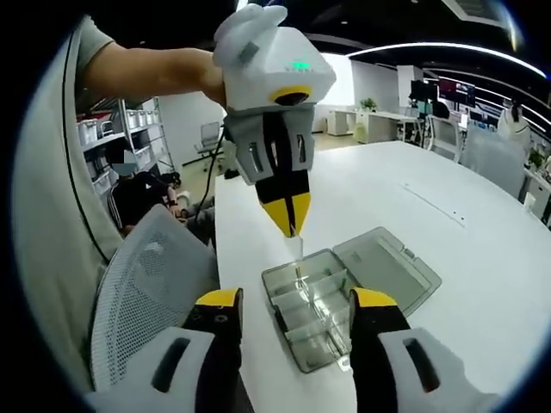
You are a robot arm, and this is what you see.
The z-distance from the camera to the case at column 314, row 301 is 0.25 m.
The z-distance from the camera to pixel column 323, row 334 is 0.21 m.
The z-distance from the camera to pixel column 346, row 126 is 4.42 m.
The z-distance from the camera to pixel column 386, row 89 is 4.30 m.
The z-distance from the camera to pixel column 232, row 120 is 0.13 m.
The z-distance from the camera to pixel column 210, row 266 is 0.35 m.
